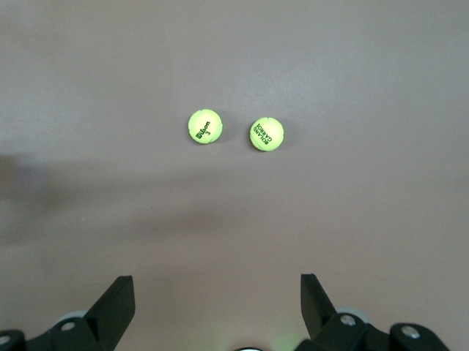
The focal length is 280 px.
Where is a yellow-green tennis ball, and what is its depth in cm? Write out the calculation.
Pixel: (266, 129)
Edge pixels: (250, 134), (283, 134)
Size in pixels = 283 - 250 = 33 px
Actual size: about 6.5 cm
Distance from the camera = focal length * actual size / size in pixels = 280 * 6.5 / 33 = 55.2 cm
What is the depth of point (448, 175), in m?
0.63
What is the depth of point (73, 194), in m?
0.63
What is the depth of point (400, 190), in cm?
63.6
